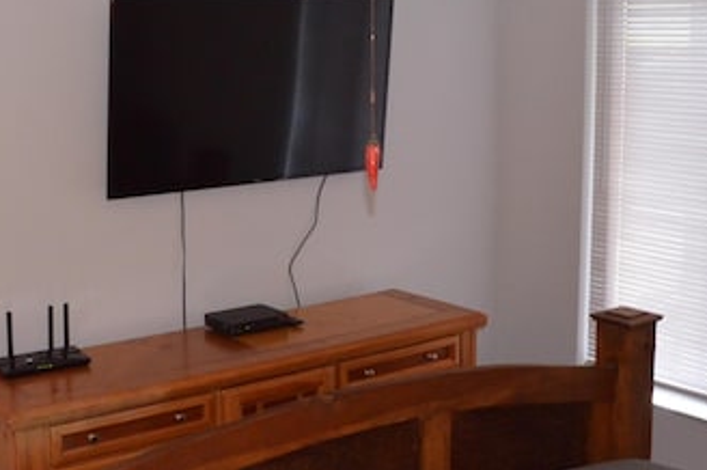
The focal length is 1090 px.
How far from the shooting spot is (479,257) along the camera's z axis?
15.1ft

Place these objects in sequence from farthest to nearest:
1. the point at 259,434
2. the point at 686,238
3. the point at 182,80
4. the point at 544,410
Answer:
the point at 686,238
the point at 182,80
the point at 544,410
the point at 259,434

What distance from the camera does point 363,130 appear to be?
400 centimetres

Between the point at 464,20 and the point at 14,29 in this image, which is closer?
the point at 14,29

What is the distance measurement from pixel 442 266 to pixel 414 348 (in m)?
0.82

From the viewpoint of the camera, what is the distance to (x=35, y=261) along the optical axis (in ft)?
11.0

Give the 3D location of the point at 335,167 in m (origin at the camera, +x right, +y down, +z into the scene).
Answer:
(-0.07, -0.25, 3.94)

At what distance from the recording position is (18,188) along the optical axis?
3282mm

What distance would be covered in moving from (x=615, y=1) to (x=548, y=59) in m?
0.35

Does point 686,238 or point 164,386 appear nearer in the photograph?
point 164,386

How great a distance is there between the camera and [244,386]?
3295 millimetres

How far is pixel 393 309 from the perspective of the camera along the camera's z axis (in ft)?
12.9

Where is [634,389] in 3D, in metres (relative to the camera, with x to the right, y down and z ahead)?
(0.72, 0.40, 2.90)

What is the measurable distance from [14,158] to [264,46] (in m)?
0.90

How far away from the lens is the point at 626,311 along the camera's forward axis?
3011 millimetres

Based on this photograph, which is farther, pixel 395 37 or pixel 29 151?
pixel 395 37

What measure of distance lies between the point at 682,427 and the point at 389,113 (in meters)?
1.58

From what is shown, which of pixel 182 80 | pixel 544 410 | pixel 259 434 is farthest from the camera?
pixel 182 80

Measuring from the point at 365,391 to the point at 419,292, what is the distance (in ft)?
6.39

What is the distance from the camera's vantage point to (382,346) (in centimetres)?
361

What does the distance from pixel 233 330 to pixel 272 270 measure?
0.44 m

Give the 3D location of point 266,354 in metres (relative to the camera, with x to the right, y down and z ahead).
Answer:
(-0.27, 0.37, 3.38)

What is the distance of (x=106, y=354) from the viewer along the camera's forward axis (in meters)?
3.38
